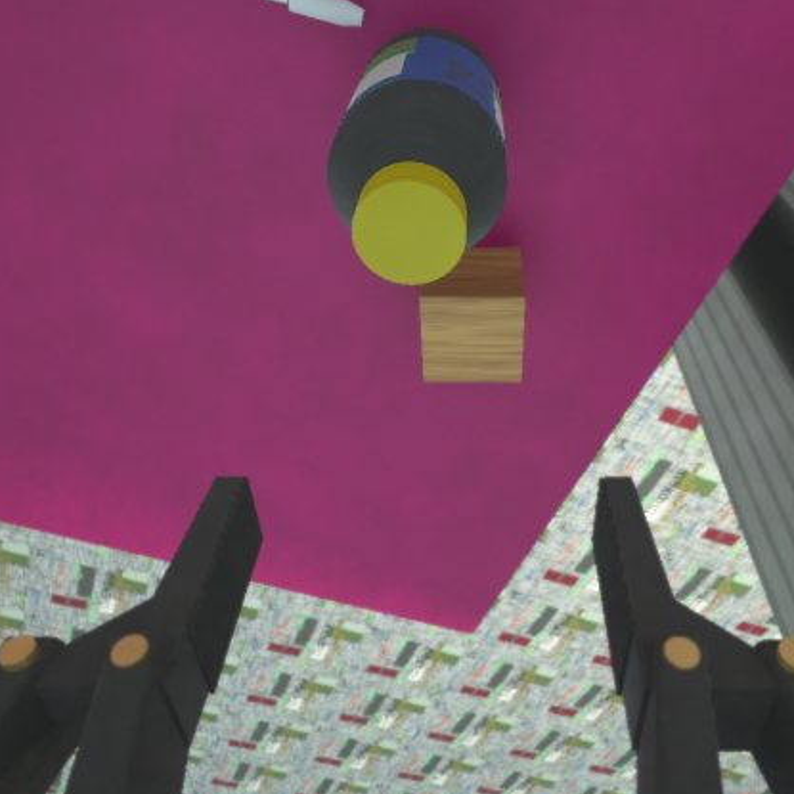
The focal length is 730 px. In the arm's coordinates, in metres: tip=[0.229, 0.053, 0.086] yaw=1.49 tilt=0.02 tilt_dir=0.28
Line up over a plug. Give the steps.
Plug: at (314, 4)
Going straight down, the gripper lands at: (443, 251)
Gap right in the image: about -0.046 m
Gap up in the image: about 0.050 m
Image right, in the arm's axes = (cos(yaw), sin(yaw)) = (cos(1.49), sin(1.49)) = (0.081, 0.997)
Image up, in the arm's axes = (-sin(yaw), cos(yaw)) = (-0.997, 0.081)
Move = gap right * image right + gap up * image up = -0.046 * (0.081, 0.997) + 0.050 * (-0.997, 0.081) = (-0.054, -0.042) m
Goal = tip + move = (0.229, 0.053) + (-0.054, -0.042) = (0.175, 0.011) m
Distance to move = sqrt((-0.054)^2 + (-0.042)^2) = 0.068 m
Lined up before moving (within 0.02 m)? 0.068 >= 0.02, so no
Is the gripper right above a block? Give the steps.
Block: at (475, 318)
Going straight down, the gripper lands at: (443, 251)
Gap right in the image: about 0.009 m
Gap up in the image: about -0.059 m
Image right, in the arm's axes = (cos(yaw), sin(yaw)) = (cos(1.49), sin(1.49)) = (0.081, 0.997)
Image up, in the arm's axes = (-sin(yaw), cos(yaw)) = (-0.997, 0.081)
Move = gap right * image right + gap up * image up = 0.009 * (0.081, 0.997) + (-0.059) * (-0.997, 0.081) = (0.060, 0.004) m
Goal = tip + move = (0.229, 0.053) + (0.060, 0.004) = (0.289, 0.057) m
Distance to move = sqrt(0.060^2 + 0.004^2) = 0.060 m
Lined up (within 0.02 m)? 0.060 >= 0.02, so no
